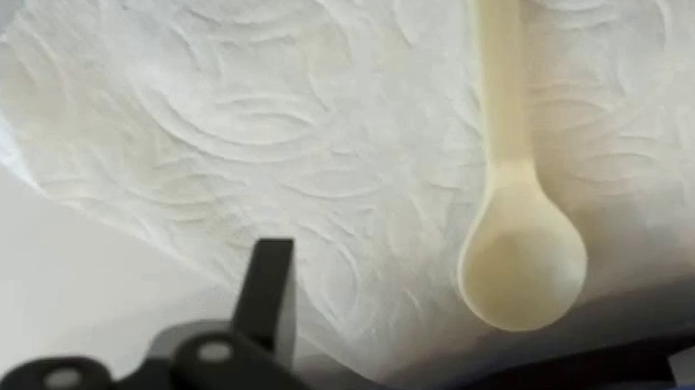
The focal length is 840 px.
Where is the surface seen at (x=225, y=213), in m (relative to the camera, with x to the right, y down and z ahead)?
(-0.033, 0.005, 0.228)

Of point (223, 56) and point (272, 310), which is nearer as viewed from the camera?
point (272, 310)

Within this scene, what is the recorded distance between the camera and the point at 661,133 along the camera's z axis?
0.705 ft

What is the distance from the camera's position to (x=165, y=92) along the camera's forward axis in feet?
0.66

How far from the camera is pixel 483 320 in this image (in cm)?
26.0

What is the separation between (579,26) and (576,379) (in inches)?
4.63

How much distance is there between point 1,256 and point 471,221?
0.13 m

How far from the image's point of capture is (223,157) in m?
0.21

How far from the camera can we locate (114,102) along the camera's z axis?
202mm

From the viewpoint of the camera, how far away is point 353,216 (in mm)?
229

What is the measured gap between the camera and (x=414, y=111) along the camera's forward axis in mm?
206

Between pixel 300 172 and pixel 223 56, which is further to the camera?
pixel 300 172

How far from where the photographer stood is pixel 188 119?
0.21 m

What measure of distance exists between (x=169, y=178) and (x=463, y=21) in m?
0.09

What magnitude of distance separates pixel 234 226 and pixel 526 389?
10.5cm

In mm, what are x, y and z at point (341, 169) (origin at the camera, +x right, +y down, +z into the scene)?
(-1, -7, 218)

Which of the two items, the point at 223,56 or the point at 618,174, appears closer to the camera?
the point at 223,56
